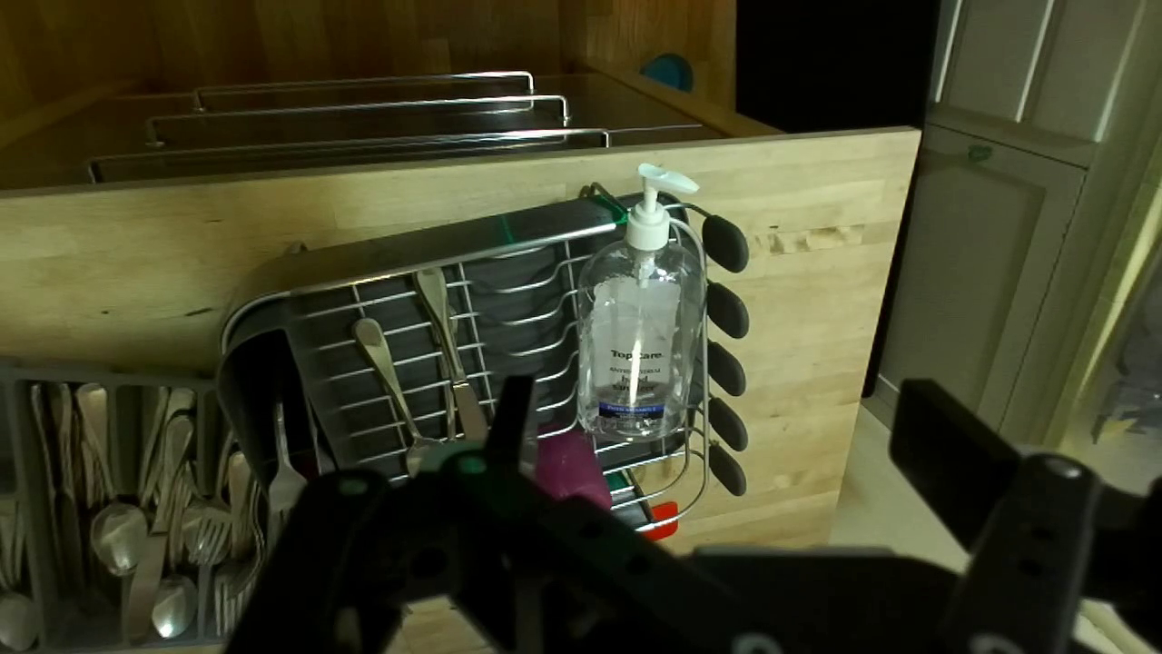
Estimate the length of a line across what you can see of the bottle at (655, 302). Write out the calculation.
True size ~ 9.7 cm
Endpoints: (578, 302), (704, 302)
Size in pixels = 704 - 578 = 126 px
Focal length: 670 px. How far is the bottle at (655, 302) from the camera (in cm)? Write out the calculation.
Distance = focal length * true size / size in pixels = 670 * 9.7 / 126 = 51.6 cm
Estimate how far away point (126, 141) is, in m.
0.705
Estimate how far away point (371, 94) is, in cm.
105.3
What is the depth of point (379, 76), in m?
1.297
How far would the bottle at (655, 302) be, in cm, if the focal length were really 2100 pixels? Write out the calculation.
Distance = focal length * true size / size in pixels = 2100 * 9.7 / 126 = 161.7 cm
